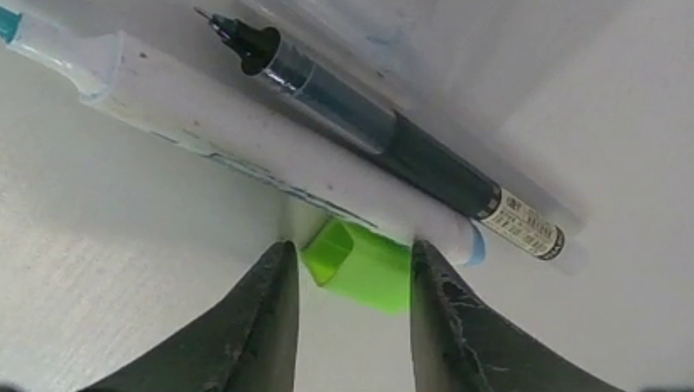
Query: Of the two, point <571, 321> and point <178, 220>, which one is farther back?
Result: Point <571, 321>.
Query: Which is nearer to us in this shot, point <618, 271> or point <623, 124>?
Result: Point <623, 124>.
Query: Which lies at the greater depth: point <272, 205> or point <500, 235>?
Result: Point <500, 235>.
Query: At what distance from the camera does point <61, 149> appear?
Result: 0.119 m.
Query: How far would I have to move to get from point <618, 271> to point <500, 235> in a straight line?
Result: 0.061 m.
